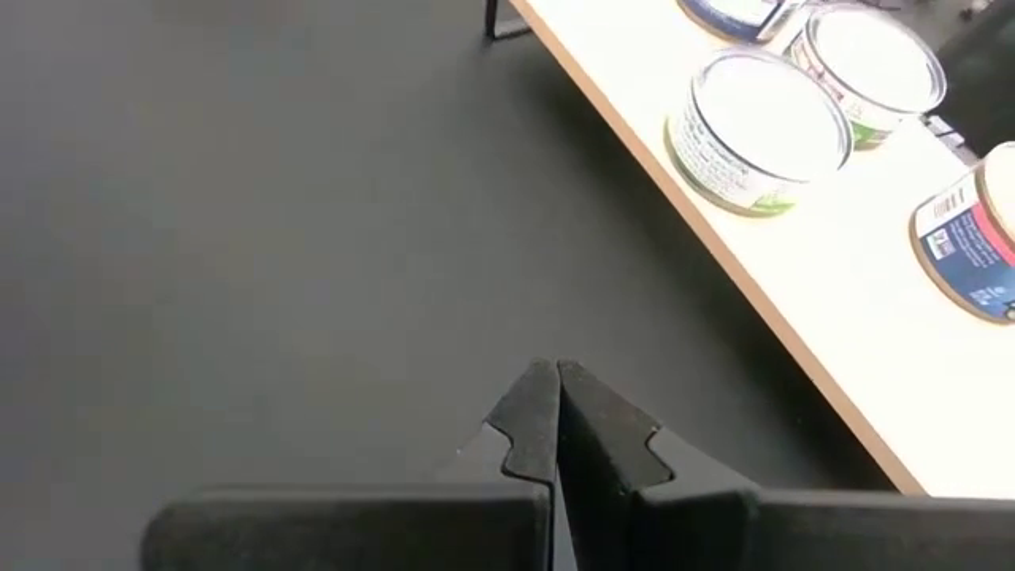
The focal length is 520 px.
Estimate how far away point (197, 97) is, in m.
0.271
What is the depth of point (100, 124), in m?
0.251
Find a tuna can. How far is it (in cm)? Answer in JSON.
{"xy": [758, 140], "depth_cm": 23.9}
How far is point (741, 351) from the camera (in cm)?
27.6
